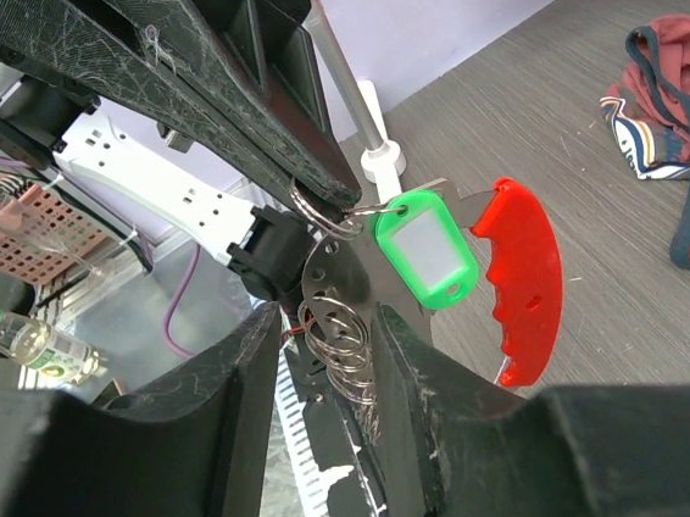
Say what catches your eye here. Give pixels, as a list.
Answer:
- keyring (428, 251)

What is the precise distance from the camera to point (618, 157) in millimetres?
514

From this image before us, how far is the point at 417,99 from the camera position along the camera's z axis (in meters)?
0.724

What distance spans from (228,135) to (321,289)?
6.4 centimetres

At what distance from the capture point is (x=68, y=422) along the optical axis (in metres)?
0.038

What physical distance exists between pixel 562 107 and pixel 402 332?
1.864 feet

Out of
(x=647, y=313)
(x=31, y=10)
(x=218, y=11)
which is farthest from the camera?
(x=647, y=313)

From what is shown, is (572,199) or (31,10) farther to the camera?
(572,199)

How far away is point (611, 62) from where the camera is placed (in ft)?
1.928

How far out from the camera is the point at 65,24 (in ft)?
0.394

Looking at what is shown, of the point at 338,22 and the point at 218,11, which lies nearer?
the point at 218,11

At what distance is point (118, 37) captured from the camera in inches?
4.84

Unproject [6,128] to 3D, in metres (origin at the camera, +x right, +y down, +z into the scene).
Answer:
(-0.302, -0.116, 0.413)

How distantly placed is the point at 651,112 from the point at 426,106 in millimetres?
296

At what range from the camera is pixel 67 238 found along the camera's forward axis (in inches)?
30.98

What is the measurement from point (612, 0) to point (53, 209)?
87.0 cm

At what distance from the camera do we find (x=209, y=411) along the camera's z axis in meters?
0.068

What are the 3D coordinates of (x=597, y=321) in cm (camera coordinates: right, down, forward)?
(22.7, 5.6, 43.4)
